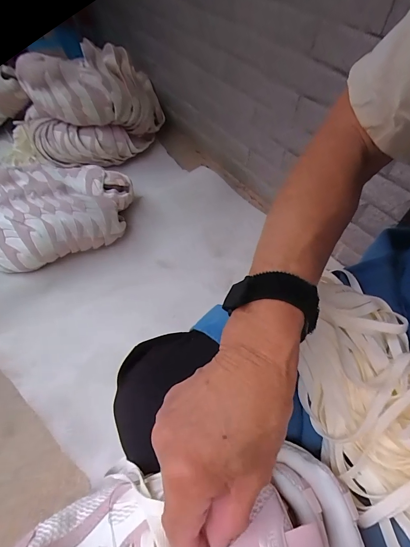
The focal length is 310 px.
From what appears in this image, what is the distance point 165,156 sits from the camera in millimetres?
1134

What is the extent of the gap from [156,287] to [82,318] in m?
0.199

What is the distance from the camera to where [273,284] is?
0.200m

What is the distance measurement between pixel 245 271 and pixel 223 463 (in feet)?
2.320

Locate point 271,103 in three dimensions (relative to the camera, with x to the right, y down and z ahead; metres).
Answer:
(0.161, -0.409, 0.740)

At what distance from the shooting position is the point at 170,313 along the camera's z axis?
0.804 meters

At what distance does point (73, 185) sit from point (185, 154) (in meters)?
0.494

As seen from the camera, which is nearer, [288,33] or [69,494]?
[69,494]

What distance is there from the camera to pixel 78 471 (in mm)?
589

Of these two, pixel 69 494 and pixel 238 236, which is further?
pixel 238 236

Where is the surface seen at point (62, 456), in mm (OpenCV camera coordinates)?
(-280, 359, 602)

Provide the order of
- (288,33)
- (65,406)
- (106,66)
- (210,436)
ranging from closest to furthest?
1. (210,436)
2. (65,406)
3. (288,33)
4. (106,66)

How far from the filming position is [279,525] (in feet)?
0.628

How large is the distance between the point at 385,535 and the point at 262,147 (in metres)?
0.795

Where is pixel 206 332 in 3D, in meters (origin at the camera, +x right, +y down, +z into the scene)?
(0.001, 0.056, 0.294)

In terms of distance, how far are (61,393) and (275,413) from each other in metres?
0.626

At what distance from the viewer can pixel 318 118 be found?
2.258 feet

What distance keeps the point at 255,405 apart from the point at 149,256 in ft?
2.392

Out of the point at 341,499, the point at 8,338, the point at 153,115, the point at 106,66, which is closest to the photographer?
the point at 341,499

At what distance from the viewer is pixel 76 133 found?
39.55 inches

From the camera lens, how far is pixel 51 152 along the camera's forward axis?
1.042 meters

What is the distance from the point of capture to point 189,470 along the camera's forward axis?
5.96 inches

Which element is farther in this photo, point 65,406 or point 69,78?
point 69,78
